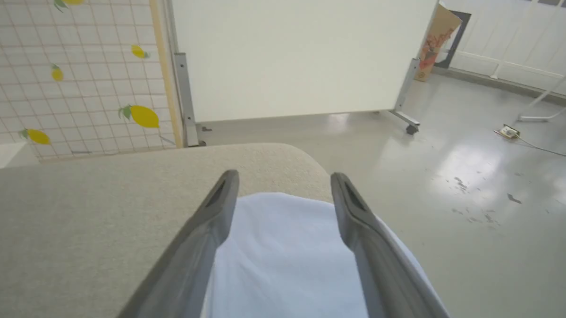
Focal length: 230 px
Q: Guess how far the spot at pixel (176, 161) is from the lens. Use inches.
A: Approx. 14.2 inches
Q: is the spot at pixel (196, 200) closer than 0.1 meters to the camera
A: No
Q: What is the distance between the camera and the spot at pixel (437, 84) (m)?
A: Approx. 2.108 meters
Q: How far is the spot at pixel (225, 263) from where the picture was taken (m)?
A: Approx. 0.199 meters
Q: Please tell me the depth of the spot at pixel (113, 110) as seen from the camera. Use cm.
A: Approx. 73.3 centimeters
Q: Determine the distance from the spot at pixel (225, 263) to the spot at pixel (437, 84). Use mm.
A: Approx. 2510 millimeters
